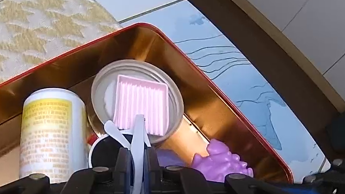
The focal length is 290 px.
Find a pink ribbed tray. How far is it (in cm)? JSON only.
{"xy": [139, 102], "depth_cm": 22.2}
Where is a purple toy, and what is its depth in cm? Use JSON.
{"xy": [220, 161], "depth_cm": 19.2}
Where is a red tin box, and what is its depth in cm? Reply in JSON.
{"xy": [47, 70], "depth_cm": 18.8}
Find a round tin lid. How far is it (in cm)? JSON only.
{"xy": [174, 98], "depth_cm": 23.3}
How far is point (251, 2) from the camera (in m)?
1.760
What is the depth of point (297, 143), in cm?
30.3
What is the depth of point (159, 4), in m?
0.365
